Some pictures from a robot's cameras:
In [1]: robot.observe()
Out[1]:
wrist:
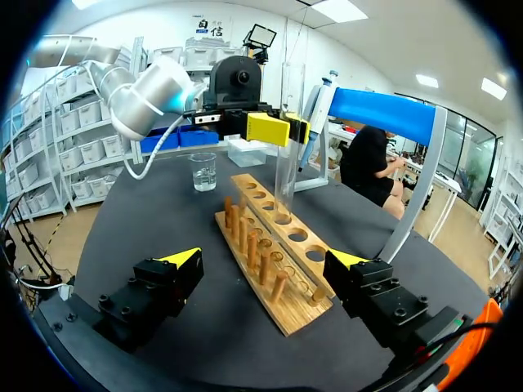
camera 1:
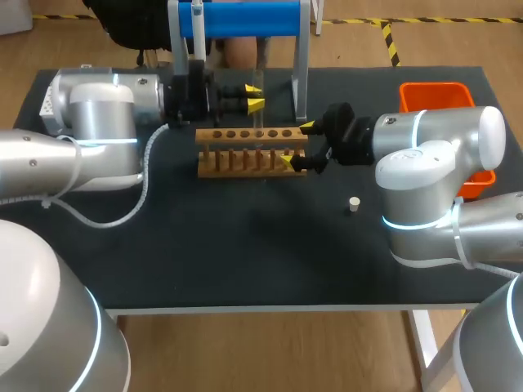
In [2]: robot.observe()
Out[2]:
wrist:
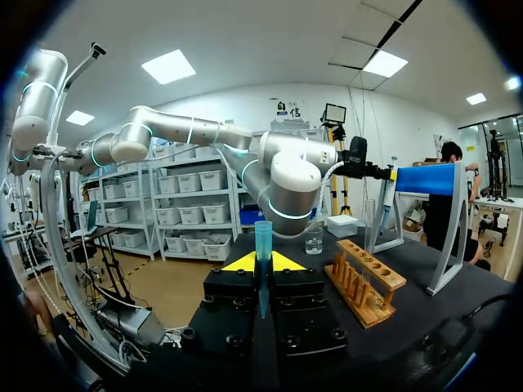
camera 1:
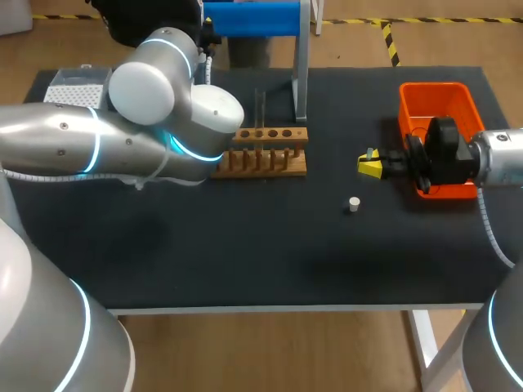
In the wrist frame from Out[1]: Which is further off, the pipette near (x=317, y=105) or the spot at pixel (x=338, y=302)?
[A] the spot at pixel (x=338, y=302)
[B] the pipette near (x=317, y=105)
[B]
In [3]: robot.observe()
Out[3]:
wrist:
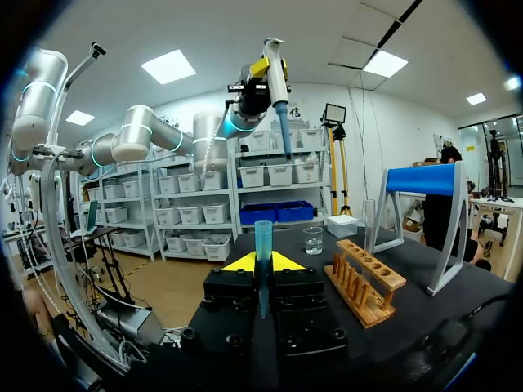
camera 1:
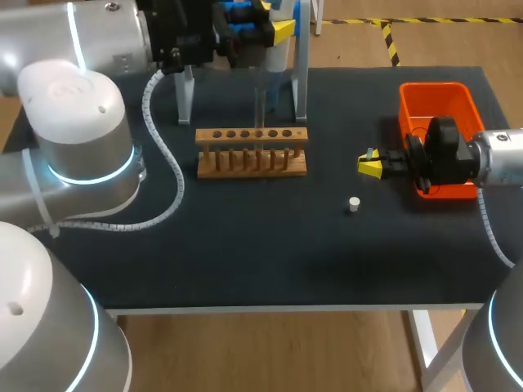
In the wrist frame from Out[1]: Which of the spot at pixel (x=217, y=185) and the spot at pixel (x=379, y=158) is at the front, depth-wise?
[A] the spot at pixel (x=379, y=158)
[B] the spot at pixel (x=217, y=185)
[B]
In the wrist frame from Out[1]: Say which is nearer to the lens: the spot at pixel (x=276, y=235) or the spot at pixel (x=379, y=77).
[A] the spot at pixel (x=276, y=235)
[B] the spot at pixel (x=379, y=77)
[A]
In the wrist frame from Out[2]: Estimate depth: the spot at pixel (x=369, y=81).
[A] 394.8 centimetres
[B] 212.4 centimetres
[B]
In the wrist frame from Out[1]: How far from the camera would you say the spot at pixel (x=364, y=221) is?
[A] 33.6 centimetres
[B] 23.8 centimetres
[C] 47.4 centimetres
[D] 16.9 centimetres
[A]
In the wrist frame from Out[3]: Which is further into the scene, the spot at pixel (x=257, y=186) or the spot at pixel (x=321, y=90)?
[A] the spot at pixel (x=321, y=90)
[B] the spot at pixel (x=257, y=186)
[A]
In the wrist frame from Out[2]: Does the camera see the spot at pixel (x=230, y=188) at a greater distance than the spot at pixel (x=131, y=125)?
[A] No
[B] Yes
[B]
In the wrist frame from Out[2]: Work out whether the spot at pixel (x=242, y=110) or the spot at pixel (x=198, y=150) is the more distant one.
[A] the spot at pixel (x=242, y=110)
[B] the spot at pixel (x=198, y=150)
[A]
